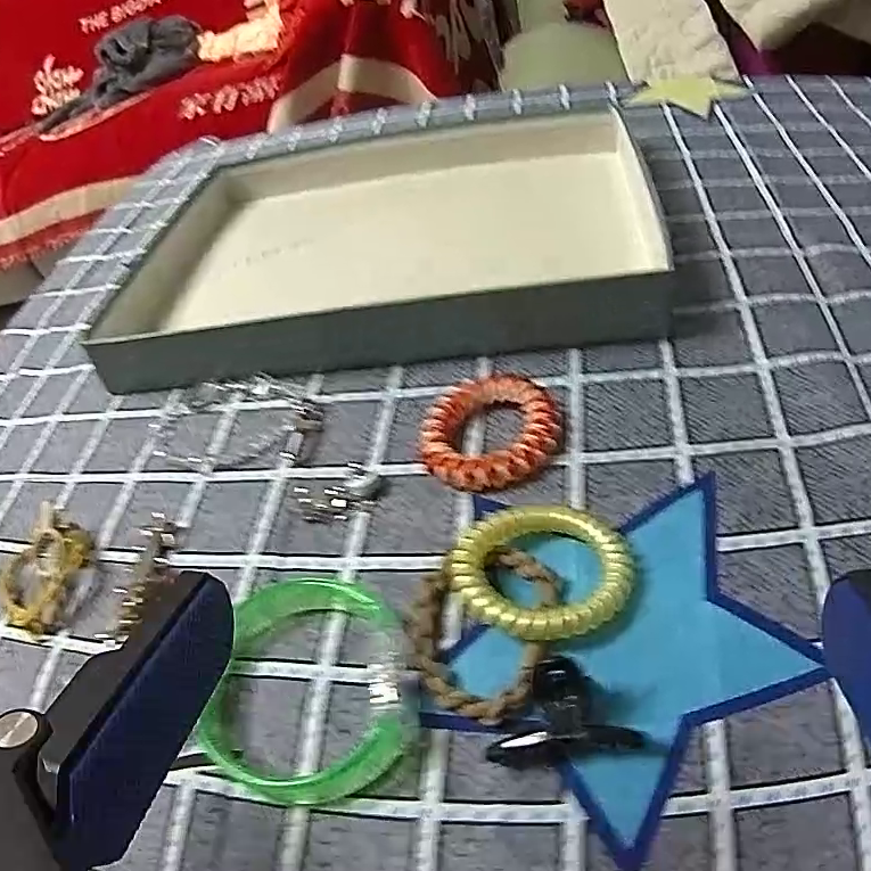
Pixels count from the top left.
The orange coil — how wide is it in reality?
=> 5.4 cm
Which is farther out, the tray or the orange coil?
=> the tray
